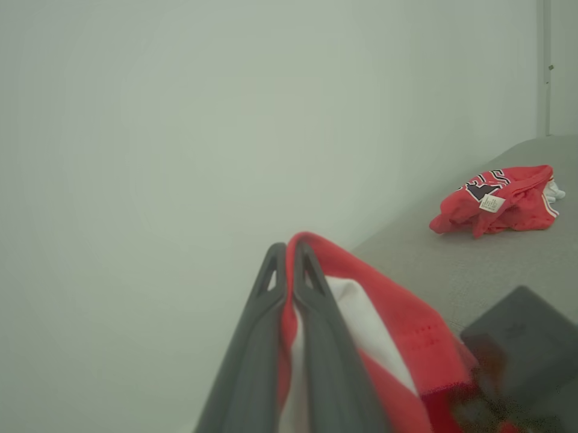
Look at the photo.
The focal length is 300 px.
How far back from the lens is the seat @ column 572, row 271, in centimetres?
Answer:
I'd say 38.6 cm.
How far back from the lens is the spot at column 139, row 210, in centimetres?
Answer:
Close to 52.7 cm.
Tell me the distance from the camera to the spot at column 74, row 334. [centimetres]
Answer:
Looks like 50.1 cm.
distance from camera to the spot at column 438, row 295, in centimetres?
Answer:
It's 44.5 cm away.
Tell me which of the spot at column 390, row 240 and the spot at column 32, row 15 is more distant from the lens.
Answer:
I'd go with the spot at column 390, row 240.
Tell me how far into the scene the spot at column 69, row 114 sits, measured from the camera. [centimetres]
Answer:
Its depth is about 44.9 cm.
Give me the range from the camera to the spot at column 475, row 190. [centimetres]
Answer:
Estimated at 49.1 cm.
